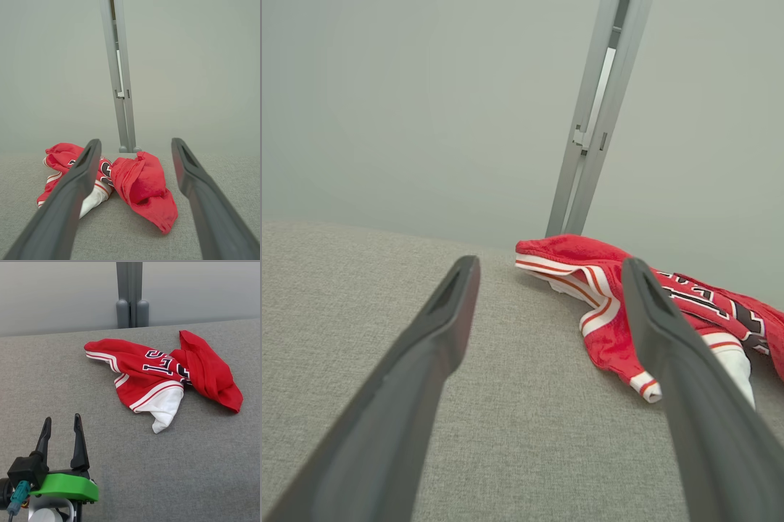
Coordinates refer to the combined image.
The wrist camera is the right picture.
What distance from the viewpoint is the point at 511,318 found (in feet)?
1.11

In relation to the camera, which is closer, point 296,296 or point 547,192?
point 296,296

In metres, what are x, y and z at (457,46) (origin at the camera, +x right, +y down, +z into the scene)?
(-0.115, -0.376, 0.607)

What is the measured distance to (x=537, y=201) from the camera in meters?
0.75

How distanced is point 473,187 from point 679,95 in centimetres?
43.9

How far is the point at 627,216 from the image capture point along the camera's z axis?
768 millimetres

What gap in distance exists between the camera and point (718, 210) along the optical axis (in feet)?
2.51

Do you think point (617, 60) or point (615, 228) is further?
point (615, 228)

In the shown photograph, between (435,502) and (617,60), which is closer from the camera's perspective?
(435,502)

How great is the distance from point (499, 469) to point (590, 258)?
8.29 inches

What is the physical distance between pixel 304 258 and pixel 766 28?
2.664 ft

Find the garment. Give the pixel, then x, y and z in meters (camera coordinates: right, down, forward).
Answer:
[550, 261], at (0.029, 0.001, 0.368)

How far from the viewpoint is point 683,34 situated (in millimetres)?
597

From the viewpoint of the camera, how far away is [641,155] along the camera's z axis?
2.304 ft

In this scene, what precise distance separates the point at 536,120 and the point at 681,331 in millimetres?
661

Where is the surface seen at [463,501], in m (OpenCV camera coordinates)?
(-0.033, 0.134, 0.201)

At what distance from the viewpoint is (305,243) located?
15.68 inches

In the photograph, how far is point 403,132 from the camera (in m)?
0.68
